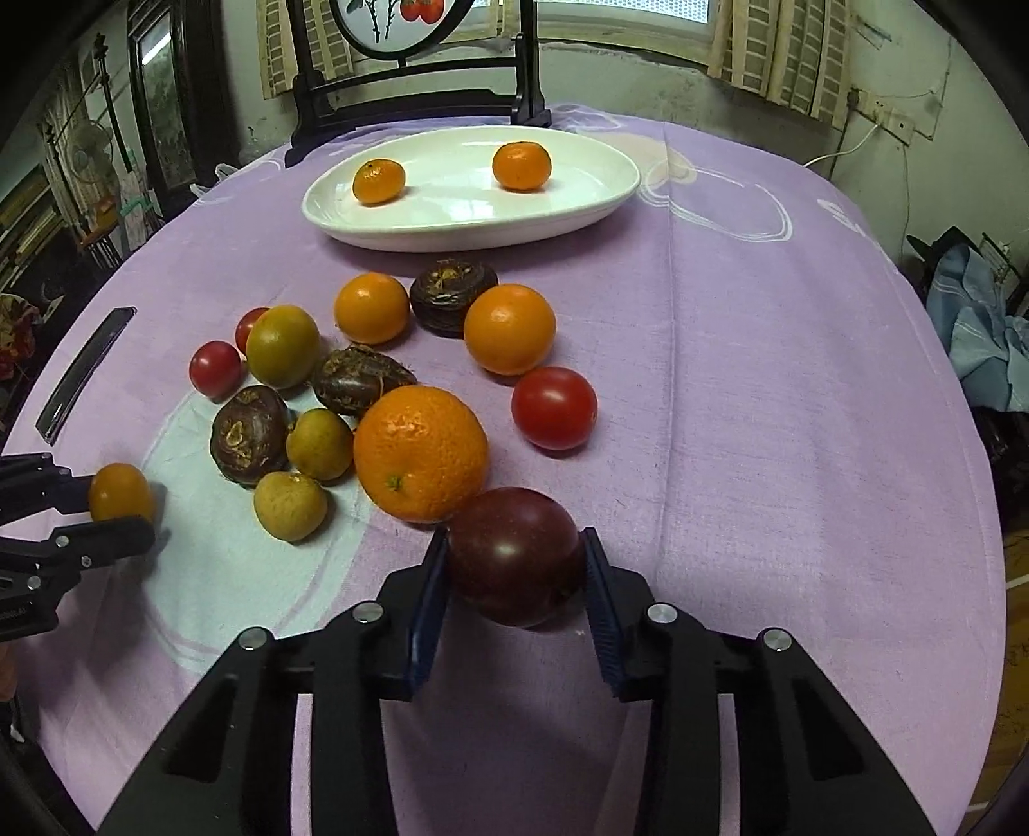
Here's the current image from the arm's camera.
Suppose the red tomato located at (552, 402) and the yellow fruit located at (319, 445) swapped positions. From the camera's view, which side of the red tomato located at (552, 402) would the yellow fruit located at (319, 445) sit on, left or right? right
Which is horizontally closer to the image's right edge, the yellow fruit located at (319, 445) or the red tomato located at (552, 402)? the red tomato
